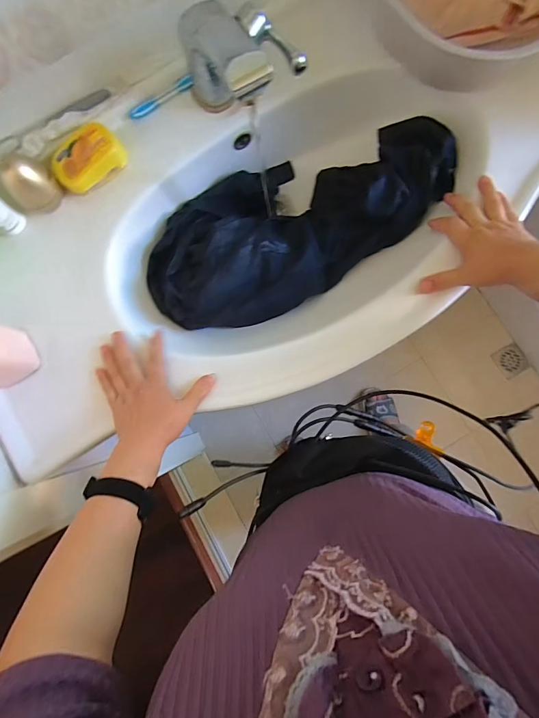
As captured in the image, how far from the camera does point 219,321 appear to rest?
538 millimetres

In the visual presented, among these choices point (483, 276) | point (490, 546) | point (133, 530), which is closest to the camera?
point (490, 546)

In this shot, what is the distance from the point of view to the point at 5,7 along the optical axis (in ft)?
1.332

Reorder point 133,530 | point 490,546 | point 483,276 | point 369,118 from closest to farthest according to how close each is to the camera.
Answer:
point 490,546, point 133,530, point 483,276, point 369,118

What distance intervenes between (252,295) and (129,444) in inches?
9.85

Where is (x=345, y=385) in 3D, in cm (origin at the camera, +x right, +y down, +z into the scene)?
(28.0, 9.7, 141.3)

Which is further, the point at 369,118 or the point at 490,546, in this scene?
the point at 369,118

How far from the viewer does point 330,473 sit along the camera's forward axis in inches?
18.33

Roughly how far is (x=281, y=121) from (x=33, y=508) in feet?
2.214

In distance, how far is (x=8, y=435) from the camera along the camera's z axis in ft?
1.762

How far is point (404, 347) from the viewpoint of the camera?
1413 millimetres

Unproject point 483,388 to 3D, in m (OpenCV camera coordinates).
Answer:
(0.799, 0.109, 1.438)

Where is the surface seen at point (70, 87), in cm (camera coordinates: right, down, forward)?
(-26.5, -36.3, 51.4)

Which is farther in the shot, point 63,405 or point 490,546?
point 63,405

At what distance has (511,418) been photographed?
2.436ft

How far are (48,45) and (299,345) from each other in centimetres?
47.7

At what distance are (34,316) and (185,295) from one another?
0.756 ft

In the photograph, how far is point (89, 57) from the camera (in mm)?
498

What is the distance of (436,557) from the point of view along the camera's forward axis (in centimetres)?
23.7

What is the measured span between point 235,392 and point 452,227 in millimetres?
359

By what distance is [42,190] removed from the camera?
53.1cm

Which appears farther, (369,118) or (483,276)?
(369,118)

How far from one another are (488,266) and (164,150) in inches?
18.74
